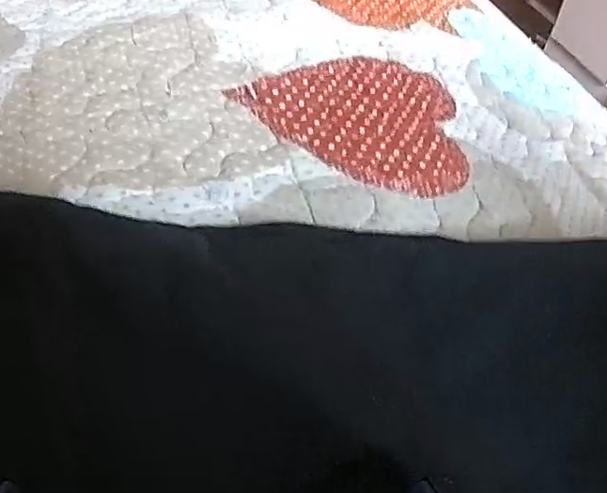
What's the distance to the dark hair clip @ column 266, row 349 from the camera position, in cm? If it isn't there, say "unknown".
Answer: unknown
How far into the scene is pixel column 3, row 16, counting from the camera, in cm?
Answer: 25.9 cm
